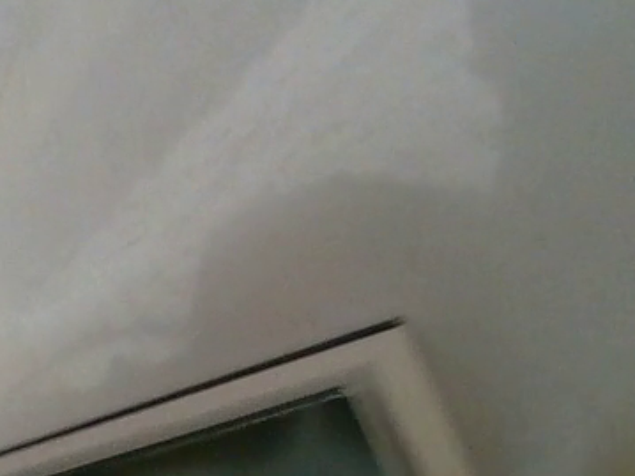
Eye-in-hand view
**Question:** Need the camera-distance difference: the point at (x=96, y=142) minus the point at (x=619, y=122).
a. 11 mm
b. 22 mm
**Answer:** b.

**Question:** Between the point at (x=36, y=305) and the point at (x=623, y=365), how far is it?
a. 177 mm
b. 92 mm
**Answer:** b.

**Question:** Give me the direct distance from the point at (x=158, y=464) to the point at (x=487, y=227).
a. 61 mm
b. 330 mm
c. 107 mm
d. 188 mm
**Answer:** a.

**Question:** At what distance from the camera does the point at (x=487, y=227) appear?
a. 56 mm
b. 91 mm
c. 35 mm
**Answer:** b.

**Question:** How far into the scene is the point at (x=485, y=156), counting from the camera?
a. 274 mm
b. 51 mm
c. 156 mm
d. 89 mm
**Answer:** d.

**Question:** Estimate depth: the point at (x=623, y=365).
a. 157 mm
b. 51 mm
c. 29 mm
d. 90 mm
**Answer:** d.

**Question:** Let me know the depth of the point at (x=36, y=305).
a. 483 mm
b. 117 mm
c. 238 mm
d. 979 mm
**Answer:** b.

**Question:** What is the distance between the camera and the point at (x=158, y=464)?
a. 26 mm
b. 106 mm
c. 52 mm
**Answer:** b.

